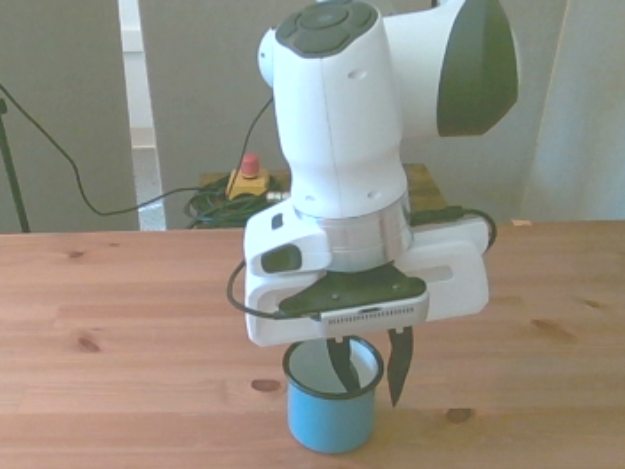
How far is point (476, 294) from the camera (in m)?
0.55
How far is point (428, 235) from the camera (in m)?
0.53
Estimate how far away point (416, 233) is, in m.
0.53
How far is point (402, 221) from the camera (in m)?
0.50
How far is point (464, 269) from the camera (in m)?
0.53
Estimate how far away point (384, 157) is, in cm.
46.9
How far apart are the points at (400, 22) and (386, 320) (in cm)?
23.0
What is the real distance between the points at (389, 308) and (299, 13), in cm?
23.7
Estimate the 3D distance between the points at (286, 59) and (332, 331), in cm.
22.8
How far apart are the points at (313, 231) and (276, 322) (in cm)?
9.8
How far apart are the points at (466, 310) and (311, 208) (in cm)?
16.3
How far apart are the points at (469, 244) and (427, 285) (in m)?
0.05
